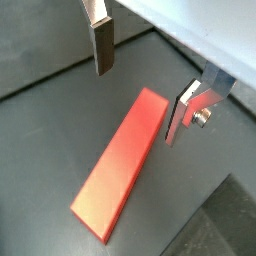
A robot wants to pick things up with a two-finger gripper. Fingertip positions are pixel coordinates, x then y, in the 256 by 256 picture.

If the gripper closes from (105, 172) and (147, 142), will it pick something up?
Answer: No

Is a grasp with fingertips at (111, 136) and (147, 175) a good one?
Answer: Yes

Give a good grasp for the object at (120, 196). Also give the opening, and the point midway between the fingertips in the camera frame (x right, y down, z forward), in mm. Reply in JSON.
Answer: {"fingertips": [[107, 141], [150, 173]], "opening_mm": 62, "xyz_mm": [4, 26, 195]}

